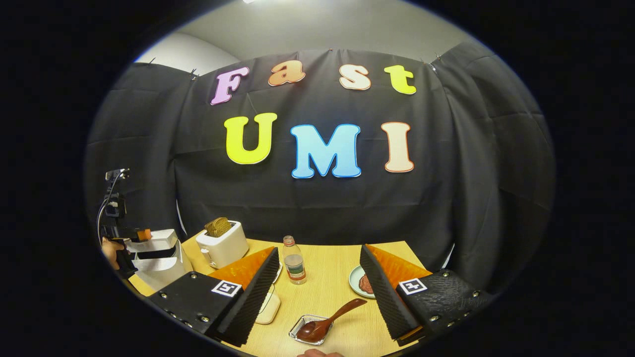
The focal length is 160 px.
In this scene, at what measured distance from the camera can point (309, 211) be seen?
2.585 ft

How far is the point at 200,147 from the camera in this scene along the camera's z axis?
0.742 metres

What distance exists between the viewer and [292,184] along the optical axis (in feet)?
2.577

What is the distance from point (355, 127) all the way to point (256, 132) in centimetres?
52.4

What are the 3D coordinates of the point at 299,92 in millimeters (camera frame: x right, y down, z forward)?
(-105, -551, 744)

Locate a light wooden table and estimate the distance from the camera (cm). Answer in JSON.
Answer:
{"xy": [337, 258], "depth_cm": 58.6}

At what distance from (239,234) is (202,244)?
7.11 inches

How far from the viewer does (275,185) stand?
79.3 cm

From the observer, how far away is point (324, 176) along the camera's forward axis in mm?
769

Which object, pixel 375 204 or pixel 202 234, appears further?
pixel 375 204

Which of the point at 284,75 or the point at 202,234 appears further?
the point at 284,75

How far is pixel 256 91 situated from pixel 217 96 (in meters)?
0.274

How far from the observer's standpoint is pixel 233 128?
0.770 m

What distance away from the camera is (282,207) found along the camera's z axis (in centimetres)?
79.9

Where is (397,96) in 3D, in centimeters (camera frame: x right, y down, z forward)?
(44.6, -55.0, 70.2)

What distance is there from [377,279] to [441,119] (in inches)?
39.64

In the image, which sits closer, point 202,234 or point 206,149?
point 202,234

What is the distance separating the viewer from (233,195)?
813mm
